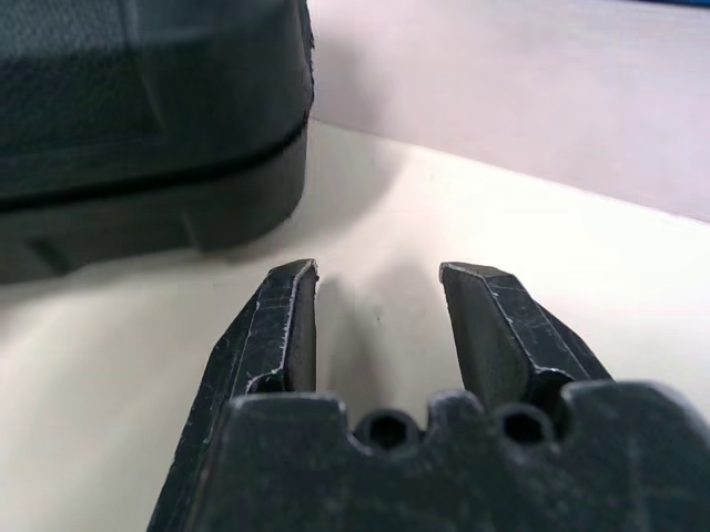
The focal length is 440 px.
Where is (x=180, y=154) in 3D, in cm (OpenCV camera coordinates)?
(-3.6, -2.2, 9.1)

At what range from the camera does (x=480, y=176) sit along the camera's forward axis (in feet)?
0.464

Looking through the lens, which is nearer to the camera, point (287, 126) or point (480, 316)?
point (480, 316)

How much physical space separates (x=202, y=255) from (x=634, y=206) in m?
0.133

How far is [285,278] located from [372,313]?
0.117 feet

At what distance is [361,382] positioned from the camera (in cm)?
10.7

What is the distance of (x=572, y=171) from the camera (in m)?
0.145

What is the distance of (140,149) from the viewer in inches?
3.45

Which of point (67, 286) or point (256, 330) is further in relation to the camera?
point (67, 286)

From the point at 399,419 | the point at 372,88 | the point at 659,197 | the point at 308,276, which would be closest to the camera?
the point at 399,419

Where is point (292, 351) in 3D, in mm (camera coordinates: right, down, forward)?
(-9, 14, 67)

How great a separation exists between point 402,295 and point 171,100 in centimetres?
7.2

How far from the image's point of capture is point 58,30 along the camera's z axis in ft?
0.240

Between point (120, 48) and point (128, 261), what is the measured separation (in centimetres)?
6.8

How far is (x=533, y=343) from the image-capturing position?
0.217 feet

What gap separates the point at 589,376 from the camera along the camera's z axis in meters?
0.061

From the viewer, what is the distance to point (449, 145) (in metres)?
0.152

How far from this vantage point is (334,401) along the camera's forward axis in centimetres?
5.8

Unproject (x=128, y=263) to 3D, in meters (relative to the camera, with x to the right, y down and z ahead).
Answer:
(-0.066, 0.001, 0.126)

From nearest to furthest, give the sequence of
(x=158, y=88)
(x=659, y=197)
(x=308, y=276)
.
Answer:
(x=158, y=88) < (x=308, y=276) < (x=659, y=197)

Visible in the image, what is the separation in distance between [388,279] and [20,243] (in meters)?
0.093

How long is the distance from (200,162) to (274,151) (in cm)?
1.9

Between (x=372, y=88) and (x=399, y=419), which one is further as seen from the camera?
(x=372, y=88)
